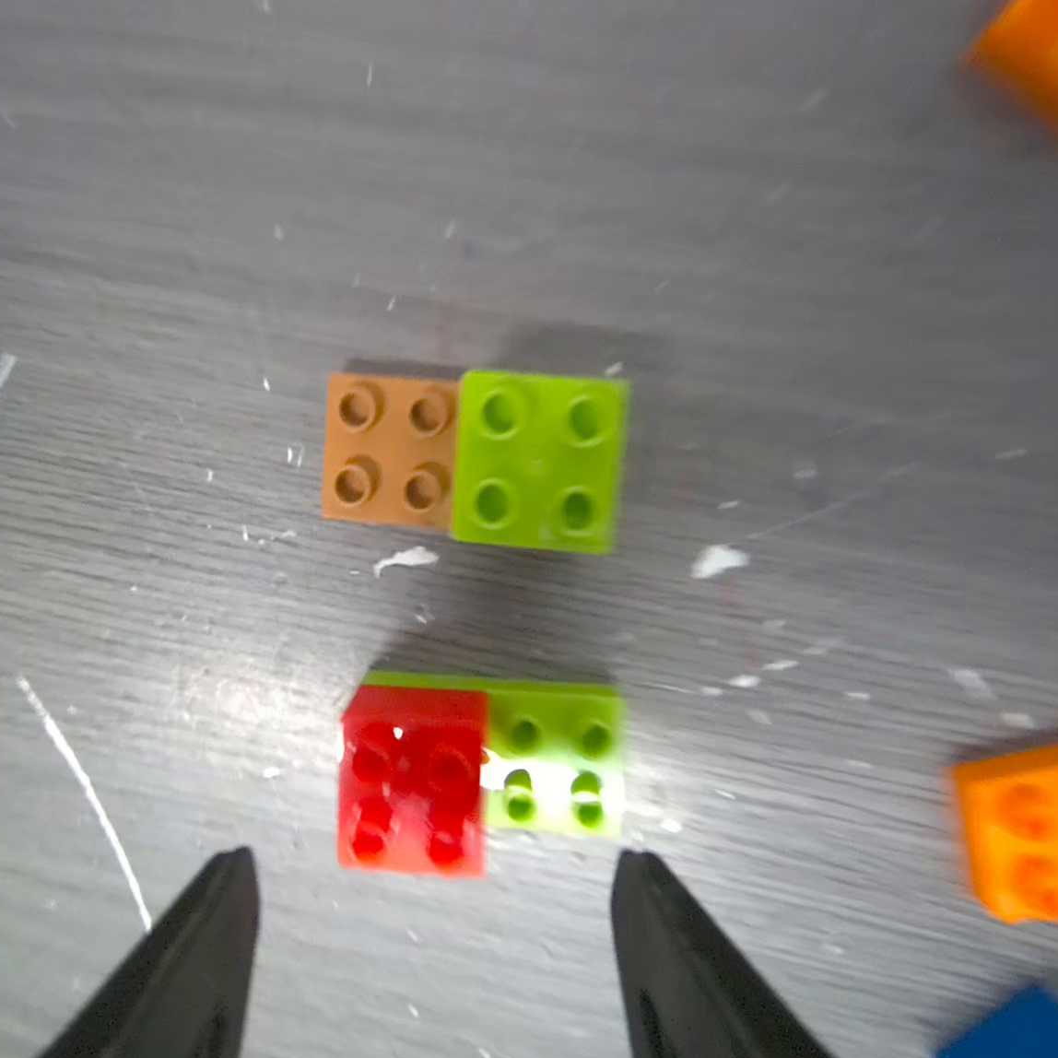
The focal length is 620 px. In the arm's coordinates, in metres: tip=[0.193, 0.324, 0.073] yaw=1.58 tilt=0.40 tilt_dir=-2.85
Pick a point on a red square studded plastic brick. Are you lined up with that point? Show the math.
Red square studded plastic brick: pixel (413, 783)
Where the gripper would land: (480, 773)
Offset right in the image ~ -0.014 m
Offset up in the image ~ -0.002 m
Image right, in the arm's axes = (cos(yaw), sin(yaw)) = (cos(1.58), sin(1.58)) = (-0.009, 1.000)
Image up, in the arm's axes = (-sin(yaw), cos(yaw)) = (-1.000, -0.009)
Move = offset right * image right + offset up * image up = -0.014 * (-0.009, 1.000) + (-0.002) * (-1.000, -0.009) = (0.002, -0.014) m
Target = tip + move = (0.193, 0.324) + (0.002, -0.014) = (0.195, 0.310) m
Distance to move = sqrt(0.002**2 + (-0.014)**2) = 0.014 m
Lined up (within 0.02 m)? 0.014 < 0.02, so yes
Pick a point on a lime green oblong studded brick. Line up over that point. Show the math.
Lime green oblong studded brick: pixel (558, 769)
Where the gripper would land: (480, 773)
Offset right in the image ~ 0.017 m
Offset up in the image ~ -0.005 m
Image right, in the arm's axes = (cos(yaw), sin(yaw)) = (cos(1.58), sin(1.58)) = (-0.009, 1.000)
Image up, in the arm's axes = (-sin(yaw), cos(yaw)) = (-1.000, -0.009)
Move = offset right * image right + offset up * image up = 0.017 * (-0.009, 1.000) + (-0.005) * (-1.000, -0.009) = (0.005, 0.017) m
Target = tip + move = (0.193, 0.324) + (0.005, 0.017) = (0.198, 0.341) m
Distance to move = sqrt(0.005**2 + 0.017**2) = 0.018 m
Already lined up (within 0.02 m)? 0.018 < 0.02, so yes
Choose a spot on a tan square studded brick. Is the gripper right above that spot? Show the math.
Tan square studded brick: pixel (389, 449)
Where the gripper would land: (480, 773)
Offset right in the image ~ -0.022 m
Offset up in the image ~ 0.063 m
Image right, in the arm's axes = (cos(yaw), sin(yaw)) = (cos(1.58), sin(1.58)) = (-0.009, 1.000)
Image up, in the arm's axes = (-sin(yaw), cos(yaw)) = (-1.000, -0.009)
Move = offset right * image right + offset up * image up = -0.022 * (-0.009, 1.000) + 0.063 * (-1.000, -0.009) = (-0.063, -0.023) m
Target = tip + move = (0.193, 0.324) + (-0.063, -0.023) = (0.130, 0.301) m
Distance to move = sqrt((-0.063)**2 + (-0.023)**2) = 0.067 m
Lined up (within 0.02 m)? 0.067 >= 0.02, so no
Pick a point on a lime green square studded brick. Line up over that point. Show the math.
Lime green square studded brick: pixel (542, 462)
Where the gripper would land: (480, 773)
Offset right in the image ~ 0.012 m
Offset up in the image ~ 0.061 m
Image right, in the arm's axes = (cos(yaw), sin(yaw)) = (cos(1.58), sin(1.58)) = (-0.009, 1.000)
Image up, in the arm's axes = (-sin(yaw), cos(yaw)) = (-1.000, -0.009)
Move = offset right * image right + offset up * image up = 0.012 * (-0.009, 1.000) + 0.061 * (-1.000, -0.009) = (-0.061, 0.011) m
Target = tip + move = (0.193, 0.324) + (-0.061, 0.011) = (0.132, 0.335) m
Distance to move = sqrt((-0.061)**2 + 0.011**2) = 0.062 m
Already lined up (within 0.02 m)? 0.062 >= 0.02, so no
